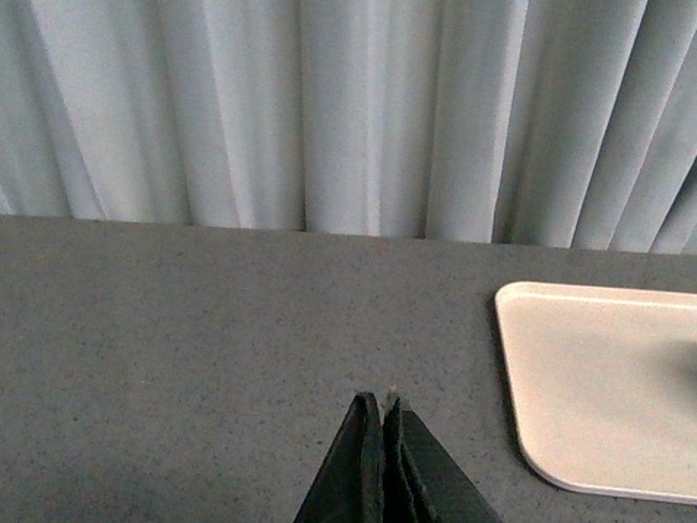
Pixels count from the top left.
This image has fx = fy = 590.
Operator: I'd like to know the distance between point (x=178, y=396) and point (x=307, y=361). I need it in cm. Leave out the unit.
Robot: 10.1
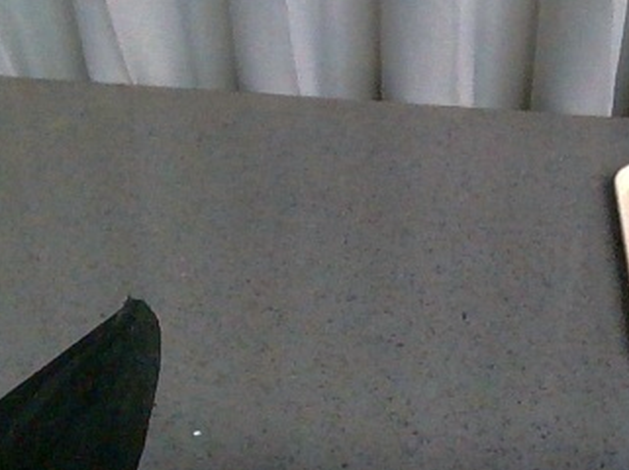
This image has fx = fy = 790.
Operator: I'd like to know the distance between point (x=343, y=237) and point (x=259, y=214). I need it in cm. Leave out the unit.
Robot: 6.5
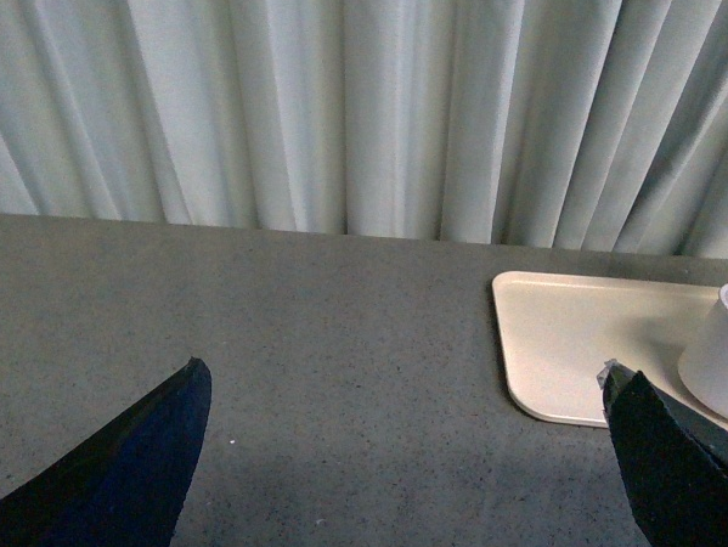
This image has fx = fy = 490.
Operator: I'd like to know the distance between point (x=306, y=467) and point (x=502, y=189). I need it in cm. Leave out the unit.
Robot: 45.0
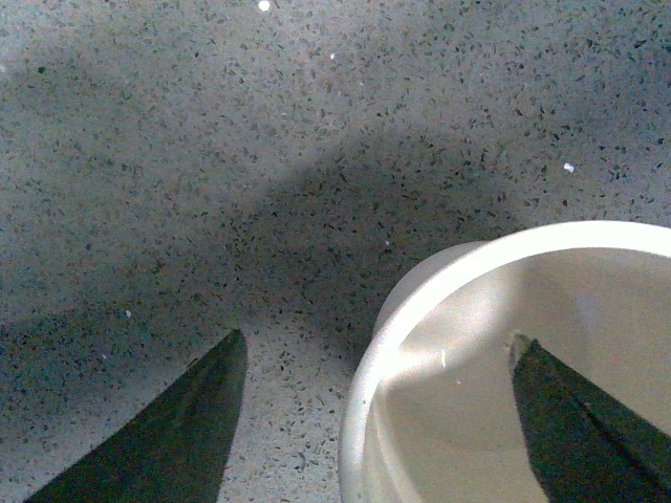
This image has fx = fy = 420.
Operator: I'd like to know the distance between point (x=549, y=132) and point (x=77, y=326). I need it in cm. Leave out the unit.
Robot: 19.9
